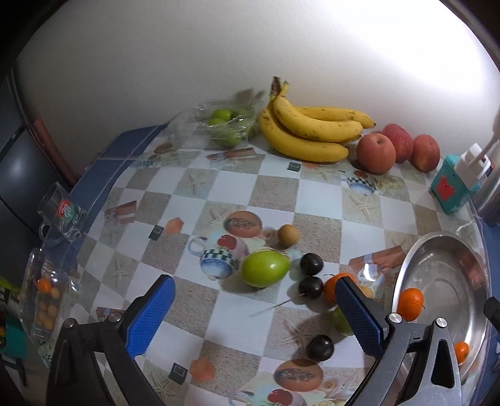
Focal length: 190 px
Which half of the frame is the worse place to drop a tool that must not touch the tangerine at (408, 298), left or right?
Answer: right
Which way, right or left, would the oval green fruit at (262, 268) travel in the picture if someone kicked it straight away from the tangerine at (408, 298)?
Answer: left
